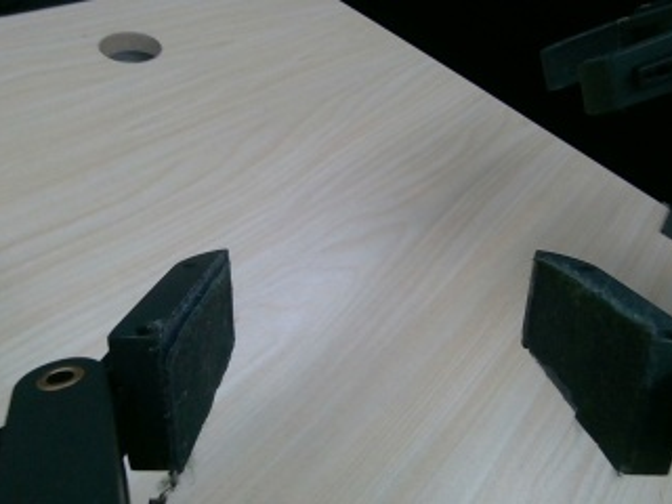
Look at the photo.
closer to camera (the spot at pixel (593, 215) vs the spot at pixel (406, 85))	The spot at pixel (593, 215)
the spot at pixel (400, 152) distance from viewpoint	37.2 centimetres
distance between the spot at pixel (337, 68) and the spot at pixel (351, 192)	16.5 centimetres
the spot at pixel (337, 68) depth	43.2 centimetres
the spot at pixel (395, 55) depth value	46.9 centimetres
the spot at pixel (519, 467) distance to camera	23.1 centimetres
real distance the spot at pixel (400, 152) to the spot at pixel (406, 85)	10.4 centimetres
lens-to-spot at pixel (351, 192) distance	33.2 centimetres
